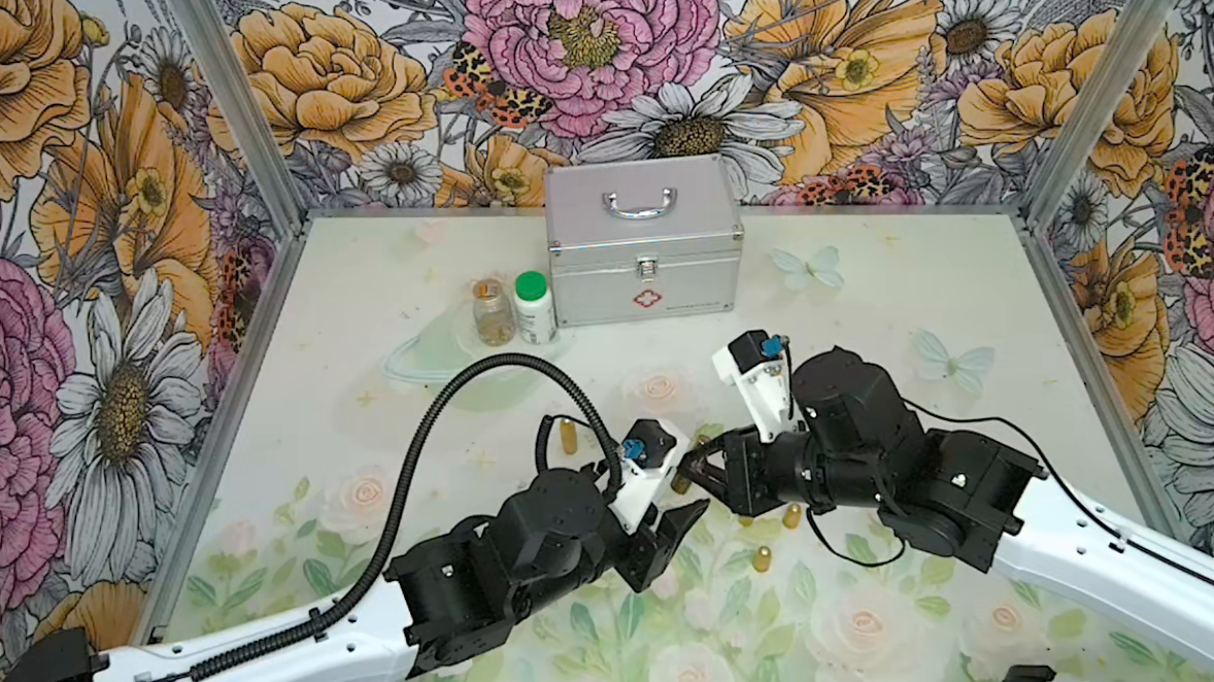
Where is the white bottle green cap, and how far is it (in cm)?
(533, 290), 101.7 cm
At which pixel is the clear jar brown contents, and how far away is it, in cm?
(494, 318), 105.5 cm
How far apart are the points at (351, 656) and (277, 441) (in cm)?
55.1
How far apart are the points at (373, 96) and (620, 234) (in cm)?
41.9
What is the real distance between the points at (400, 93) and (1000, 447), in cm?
90.3
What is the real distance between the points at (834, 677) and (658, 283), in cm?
50.0
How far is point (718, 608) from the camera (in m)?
0.855
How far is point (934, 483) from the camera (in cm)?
53.1
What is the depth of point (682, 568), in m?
0.882
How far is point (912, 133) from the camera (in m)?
1.170
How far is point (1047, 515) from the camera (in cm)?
50.0
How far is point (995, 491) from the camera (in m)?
0.519
